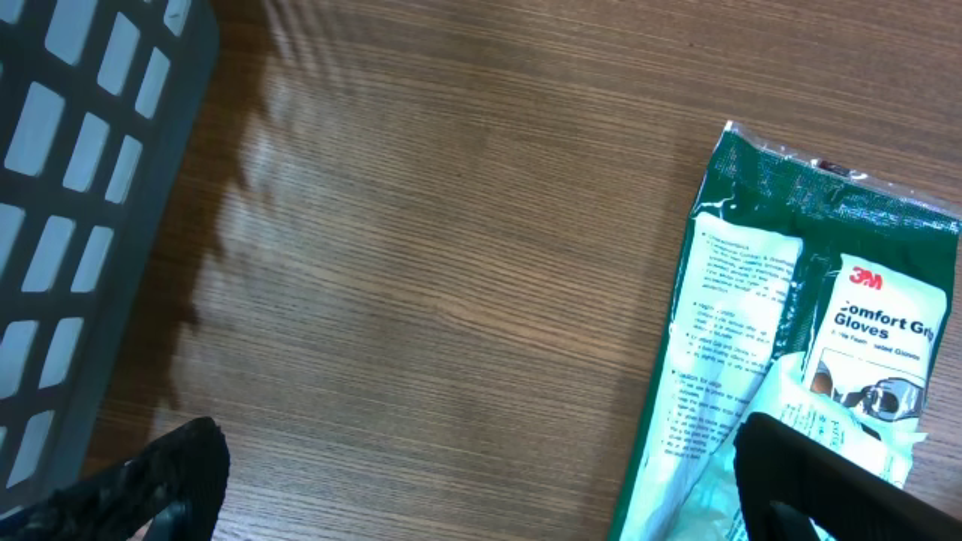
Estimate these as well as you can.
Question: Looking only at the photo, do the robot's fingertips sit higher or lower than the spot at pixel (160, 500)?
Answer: Higher

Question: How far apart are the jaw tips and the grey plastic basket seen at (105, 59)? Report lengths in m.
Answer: 0.179 meters

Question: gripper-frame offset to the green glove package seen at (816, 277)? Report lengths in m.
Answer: Right 0.162 meters, down 0.033 meters and forward 0.138 meters

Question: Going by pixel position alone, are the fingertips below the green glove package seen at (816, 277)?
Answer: Yes

